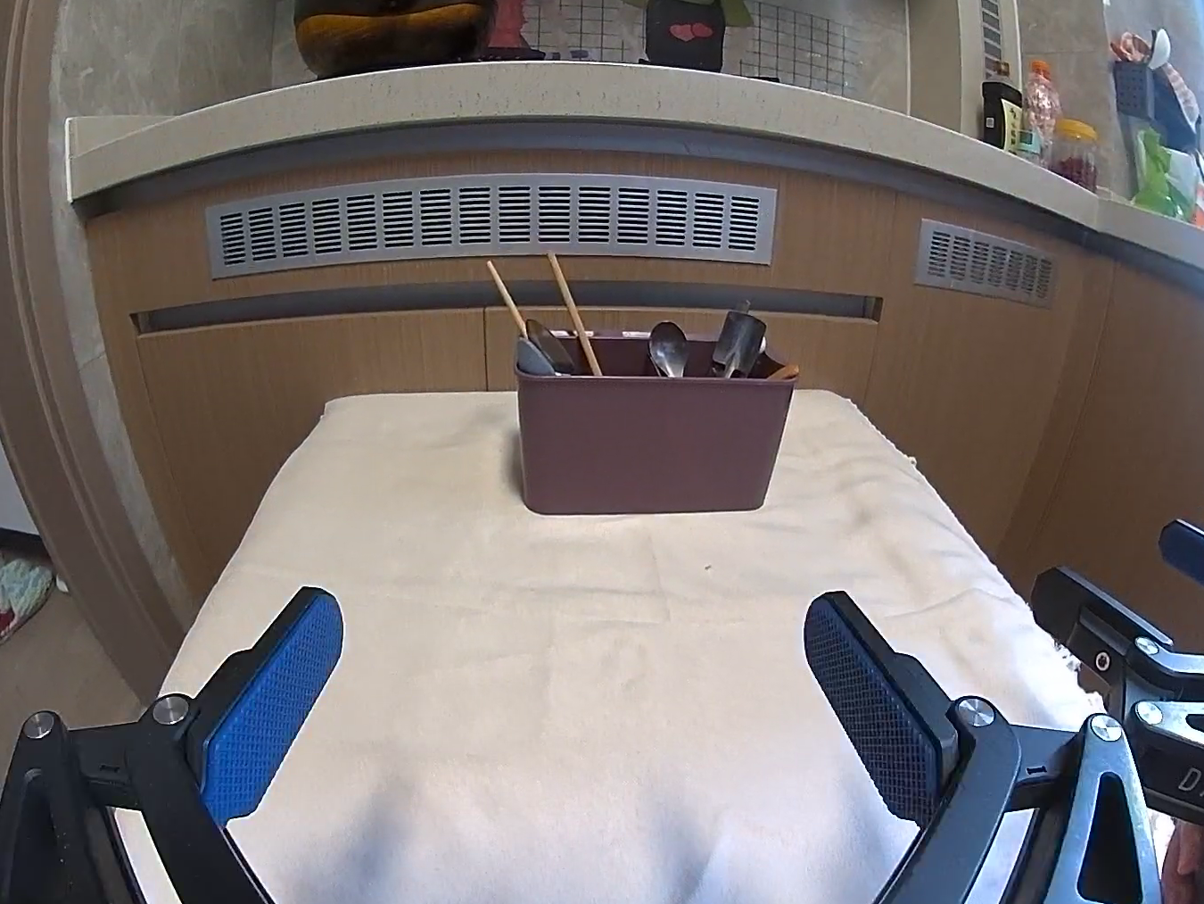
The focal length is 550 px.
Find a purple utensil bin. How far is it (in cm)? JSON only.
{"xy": [630, 439], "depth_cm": 35.1}
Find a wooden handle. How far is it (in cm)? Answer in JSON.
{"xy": [581, 338], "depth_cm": 39.2}
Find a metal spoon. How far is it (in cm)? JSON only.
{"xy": [665, 343], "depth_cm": 38.6}
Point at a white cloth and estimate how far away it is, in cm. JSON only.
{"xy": [571, 737], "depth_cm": 22.4}
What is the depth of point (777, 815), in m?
0.181
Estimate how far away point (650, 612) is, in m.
0.297
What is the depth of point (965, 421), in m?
0.619
